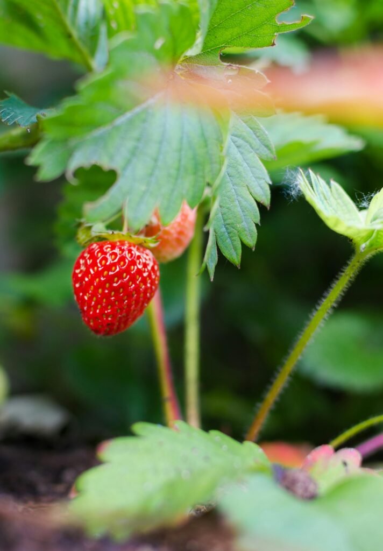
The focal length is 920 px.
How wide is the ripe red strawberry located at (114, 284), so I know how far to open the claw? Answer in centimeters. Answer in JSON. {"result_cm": 2.6}
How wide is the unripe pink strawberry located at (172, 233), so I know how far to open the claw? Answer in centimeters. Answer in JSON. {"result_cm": 1.8}
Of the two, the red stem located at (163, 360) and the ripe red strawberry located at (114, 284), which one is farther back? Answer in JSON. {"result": "red stem"}
